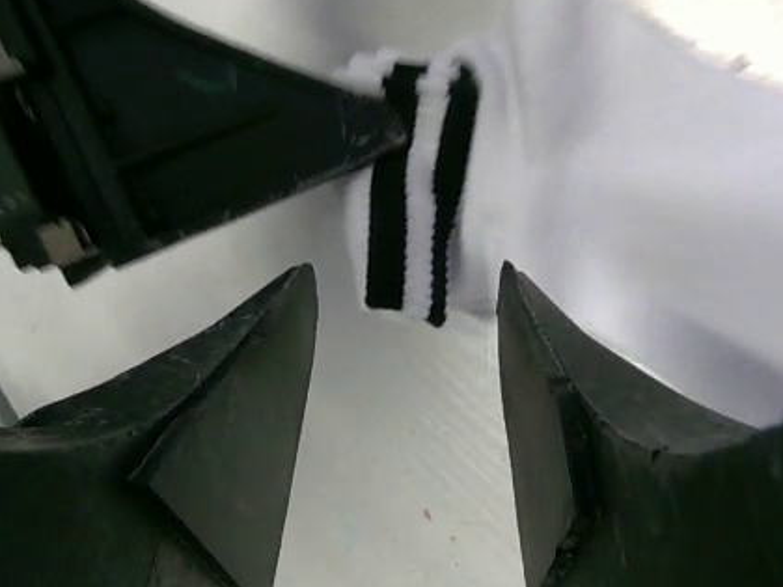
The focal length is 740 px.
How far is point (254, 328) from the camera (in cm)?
10.6
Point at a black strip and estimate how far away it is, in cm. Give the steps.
Location: (463, 95)
Edge pixels: (428, 320), (467, 68)
Apparent size = sqrt((467 - 428)**2 + (320 - 68)**2) = 255 px
Real size ~ 7.4 cm
Depth = focal length * real size / apparent size = 740 * 7.4 / 255 = 21.5 cm
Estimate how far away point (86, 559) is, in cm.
5.7
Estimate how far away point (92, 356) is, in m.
0.37
